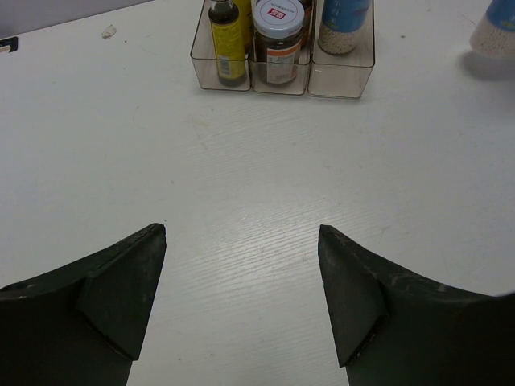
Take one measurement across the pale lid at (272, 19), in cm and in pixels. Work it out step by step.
True span ~ 5.8 cm
Opposite edges: (253, 19), (302, 19)
Span in the image = 302 - 253 = 49 px
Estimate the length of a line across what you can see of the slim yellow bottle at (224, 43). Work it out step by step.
True span ~ 3.7 cm
Opposite edges: (214, 45), (242, 40)
Span in the image = sqrt((242 - 214)**2 + (45 - 40)**2) = 28 px
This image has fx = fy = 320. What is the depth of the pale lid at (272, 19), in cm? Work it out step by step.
Distance from the camera = focal length * true span / span in the image = 320 * 5.8 / 49 = 37.9 cm
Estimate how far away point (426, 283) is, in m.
0.08
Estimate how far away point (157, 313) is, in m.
0.35
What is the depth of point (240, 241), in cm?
37.5
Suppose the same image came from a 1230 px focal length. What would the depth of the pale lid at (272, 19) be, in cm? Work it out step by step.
Distance from the camera = focal length * true span / span in the image = 1230 * 5.8 / 49 = 145.6 cm
